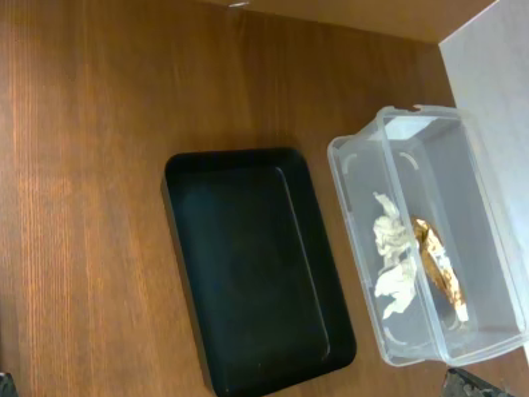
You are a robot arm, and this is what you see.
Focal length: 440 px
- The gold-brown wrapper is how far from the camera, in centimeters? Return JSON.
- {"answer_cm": 60.2}
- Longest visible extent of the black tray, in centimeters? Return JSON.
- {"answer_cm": 28.0}
